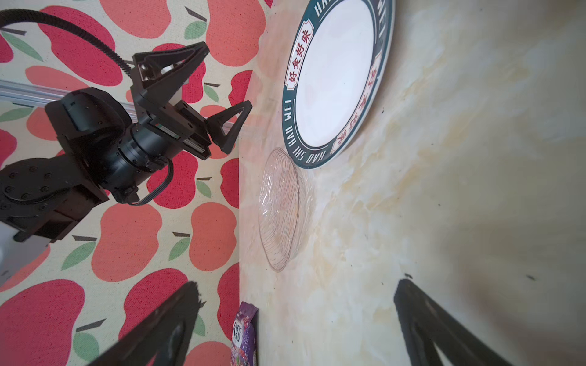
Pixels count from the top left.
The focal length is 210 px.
10cm: is the spot at pixel [93, 146] farther than that from the camera?
yep

Depth-wise, the spot at pixel [222, 135] or the spot at pixel [506, 235]: which comes first?
Should be the spot at pixel [506, 235].

From where the camera is, is the spot at pixel [419, 264] the more distant one compared to the spot at pixel [57, 290]?
nope

Could you estimate how far the spot at pixel [283, 185] is from the camera?
The camera is 30.7cm from the spot at pixel [283, 185].

What is the true 3D distance from the spot at pixel [403, 209] to the spot at pixel [506, 235]?
It comes to 4.8cm.

